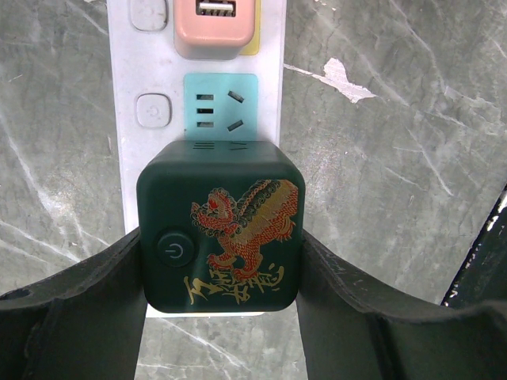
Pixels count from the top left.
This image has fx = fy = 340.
If the image were rotated 180 degrees, which side of the power strip at <150, 67> would the orange dragon at <250, 222> be on, right or left?
Left.

If you slide a card upward over the picture from the bottom, which of the orange dragon at <250, 222> or the power strip at <150, 67> disappears later?
The power strip.

If the robot finishes with the orange dragon at <250, 222> and moves on to the power strip at <150, 67>, is its sideways motion in the image to the left or right?
Left.

In a coordinate system for this image where y increases upward, would the power strip at <150, 67> get a lower y value than the orange dragon at <250, 222>?
No.

